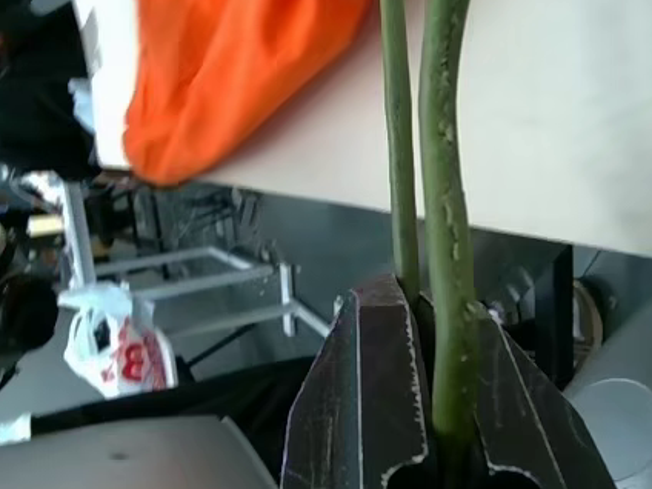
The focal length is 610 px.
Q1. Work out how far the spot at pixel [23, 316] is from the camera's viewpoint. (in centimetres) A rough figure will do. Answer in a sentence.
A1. Relative to the camera, the spot at pixel [23, 316] sits at a depth of 46 centimetres.

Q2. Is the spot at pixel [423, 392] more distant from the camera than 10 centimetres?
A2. No

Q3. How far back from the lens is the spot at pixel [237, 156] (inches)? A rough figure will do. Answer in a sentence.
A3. From where the picture was taken, the spot at pixel [237, 156] is about 13 inches away.

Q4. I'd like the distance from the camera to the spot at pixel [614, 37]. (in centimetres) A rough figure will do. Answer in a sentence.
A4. In this image, the depth of the spot at pixel [614, 37] is roughly 12 centimetres.

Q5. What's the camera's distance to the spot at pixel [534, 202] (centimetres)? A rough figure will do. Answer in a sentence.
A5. The spot at pixel [534, 202] appears at a camera distance of 15 centimetres.

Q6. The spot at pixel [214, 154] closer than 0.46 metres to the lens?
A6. Yes

